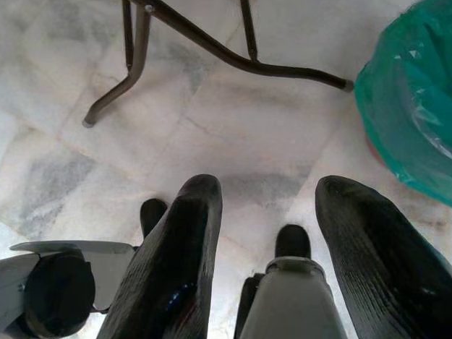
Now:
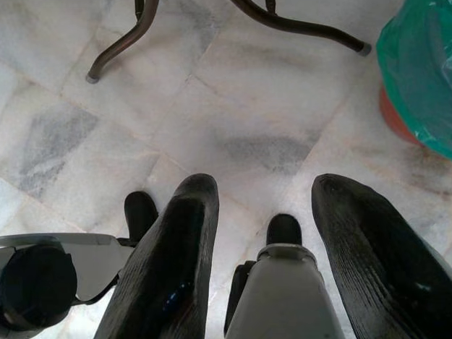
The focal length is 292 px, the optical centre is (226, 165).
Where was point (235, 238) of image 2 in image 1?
[231, 276]
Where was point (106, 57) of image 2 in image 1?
[100, 105]
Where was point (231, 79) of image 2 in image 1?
[221, 119]
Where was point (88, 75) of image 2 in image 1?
[84, 120]
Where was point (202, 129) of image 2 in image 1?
[194, 168]
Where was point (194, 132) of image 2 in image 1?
[187, 172]
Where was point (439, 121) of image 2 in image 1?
[416, 164]
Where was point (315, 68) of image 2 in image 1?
[302, 105]
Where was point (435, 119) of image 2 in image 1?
[412, 162]
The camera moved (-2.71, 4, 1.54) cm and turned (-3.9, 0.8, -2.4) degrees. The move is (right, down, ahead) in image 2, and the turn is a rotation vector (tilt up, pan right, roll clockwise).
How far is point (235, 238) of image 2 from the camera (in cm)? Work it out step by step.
In image 1: (231, 276)
Lens distortion: small
Corrected for the turn = (231, 276) rotated by (3.9, -0.8, 2.4) degrees = (223, 254)
Disparity in y = 254 - 238 = 16 px
Pixels from centre = 254 - 165 = 89 px
Depth = (focal length * move down - pixels from centre * move ahead) / disparity = (292 * 4 - 89 * 1.54) / 16 = (1168 - 137.06) / 16 = 1030.94 / 16 = 64.4 cm
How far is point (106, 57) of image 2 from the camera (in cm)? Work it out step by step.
In image 1: (100, 105)
Lens distortion: small
Corrected for the turn = (100, 105) rotated by (3.9, -0.8, 2.4) degrees = (96, 78)
Disparity in y = 78 - 57 = 21 px
Pixels from centre = 78 - 165 = -87 px
Depth = (focal length * move down - pixels from centre * move ahead) / disparity = (292 * 4 - (-87) * 1.54) / 21 = (1168 - (-133.98)) / 21 = 1301.98 / 21 = 62.0 cm
